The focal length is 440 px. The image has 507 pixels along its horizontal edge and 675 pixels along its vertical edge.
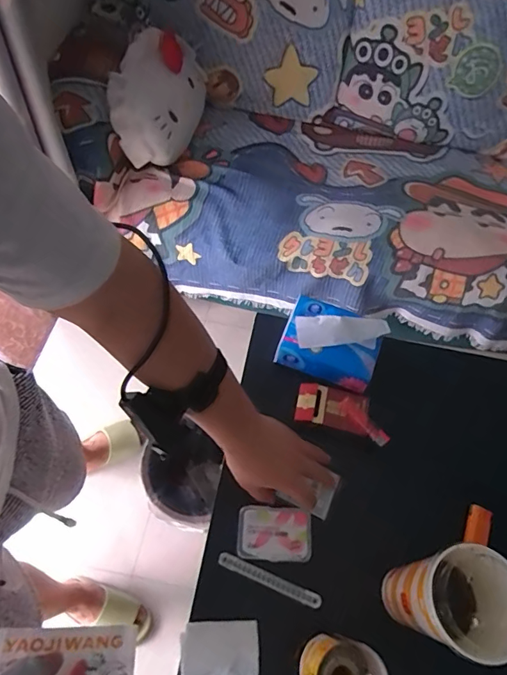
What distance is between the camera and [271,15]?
1262mm

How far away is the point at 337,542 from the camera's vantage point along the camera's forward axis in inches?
31.43

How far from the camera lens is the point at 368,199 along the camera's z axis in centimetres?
124.5

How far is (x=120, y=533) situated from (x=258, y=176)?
3.485 ft

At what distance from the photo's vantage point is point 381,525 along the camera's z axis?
798mm

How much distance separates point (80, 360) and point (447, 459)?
1.011 m

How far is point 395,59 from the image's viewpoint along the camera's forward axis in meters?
1.293

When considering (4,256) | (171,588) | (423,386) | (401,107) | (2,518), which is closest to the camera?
(4,256)

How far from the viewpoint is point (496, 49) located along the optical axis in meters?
1.255

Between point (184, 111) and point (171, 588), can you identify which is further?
point (184, 111)

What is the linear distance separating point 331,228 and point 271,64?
1.914 ft

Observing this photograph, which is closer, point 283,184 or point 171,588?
point 171,588

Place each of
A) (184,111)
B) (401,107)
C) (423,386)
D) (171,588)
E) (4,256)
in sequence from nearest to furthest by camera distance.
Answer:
(4,256) → (423,386) → (171,588) → (184,111) → (401,107)

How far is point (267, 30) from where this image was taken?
50.81 inches

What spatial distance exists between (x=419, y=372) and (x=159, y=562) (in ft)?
2.781

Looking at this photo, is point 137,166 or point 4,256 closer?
point 4,256

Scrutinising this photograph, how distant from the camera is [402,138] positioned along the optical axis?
1.441 meters

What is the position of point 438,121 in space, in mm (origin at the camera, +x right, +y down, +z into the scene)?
(574, -672, 1382)

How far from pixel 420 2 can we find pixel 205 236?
85.6 cm

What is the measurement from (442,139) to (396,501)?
116.6cm

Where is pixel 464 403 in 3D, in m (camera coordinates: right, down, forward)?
(0.368, 0.115, 0.776)

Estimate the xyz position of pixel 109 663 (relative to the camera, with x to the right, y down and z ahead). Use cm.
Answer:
(-13.8, 31.4, 42.8)

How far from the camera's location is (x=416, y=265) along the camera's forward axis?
116.1 cm
